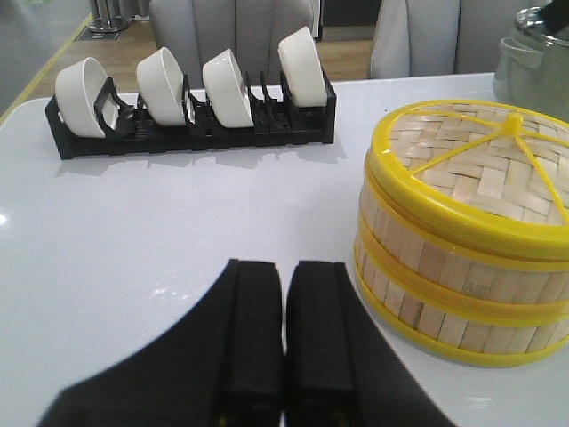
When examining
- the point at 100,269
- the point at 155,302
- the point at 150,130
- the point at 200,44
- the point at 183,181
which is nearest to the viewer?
the point at 155,302

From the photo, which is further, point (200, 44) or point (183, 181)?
point (200, 44)

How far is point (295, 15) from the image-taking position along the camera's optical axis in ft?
4.246

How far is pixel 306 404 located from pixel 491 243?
0.266 metres

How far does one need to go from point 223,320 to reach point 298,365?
1.7cm

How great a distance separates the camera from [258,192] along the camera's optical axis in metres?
0.570

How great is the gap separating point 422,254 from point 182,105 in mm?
423

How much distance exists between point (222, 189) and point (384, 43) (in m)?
0.579

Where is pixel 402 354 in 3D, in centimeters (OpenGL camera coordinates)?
(10.2, -14.0, -38.2)

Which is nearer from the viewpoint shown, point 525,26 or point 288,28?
point 525,26

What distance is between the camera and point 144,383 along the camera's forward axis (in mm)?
69

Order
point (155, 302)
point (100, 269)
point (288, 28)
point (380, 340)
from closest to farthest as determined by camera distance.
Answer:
1. point (380, 340)
2. point (155, 302)
3. point (100, 269)
4. point (288, 28)

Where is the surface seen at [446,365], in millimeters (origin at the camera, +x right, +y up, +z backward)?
(137, -146, -374)

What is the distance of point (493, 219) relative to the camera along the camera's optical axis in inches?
11.97

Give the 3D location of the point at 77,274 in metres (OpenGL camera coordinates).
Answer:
(-0.215, -0.084, -0.455)

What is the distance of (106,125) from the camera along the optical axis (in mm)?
620

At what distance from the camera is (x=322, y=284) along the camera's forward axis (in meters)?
0.103

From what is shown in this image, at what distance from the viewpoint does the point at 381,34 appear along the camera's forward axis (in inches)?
37.66

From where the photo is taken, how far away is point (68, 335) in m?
0.397

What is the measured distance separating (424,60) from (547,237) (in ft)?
2.641

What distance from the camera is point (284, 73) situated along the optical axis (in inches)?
26.54

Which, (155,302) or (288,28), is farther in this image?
(288,28)

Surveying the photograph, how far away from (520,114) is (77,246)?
47.1 cm
